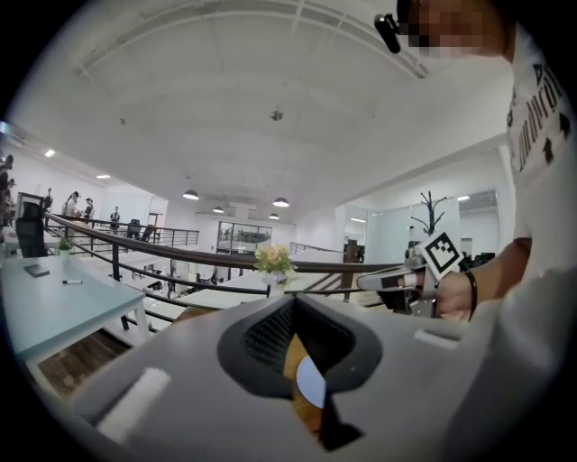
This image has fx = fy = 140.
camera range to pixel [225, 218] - 6.860 meters.
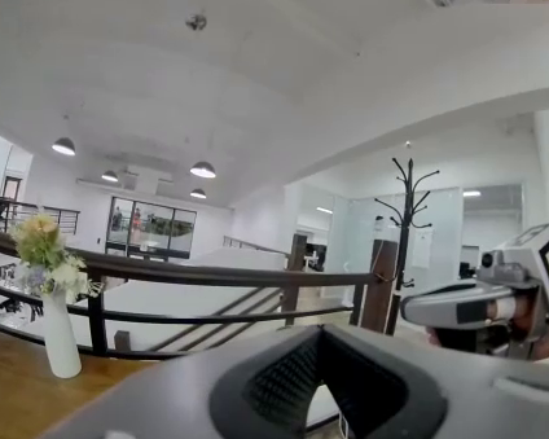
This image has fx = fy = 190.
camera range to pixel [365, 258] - 3.583 meters.
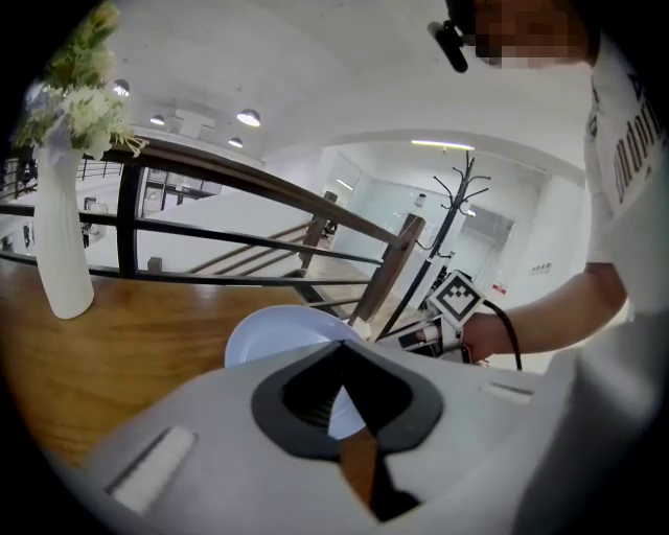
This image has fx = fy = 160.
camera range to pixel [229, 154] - 4.598 meters.
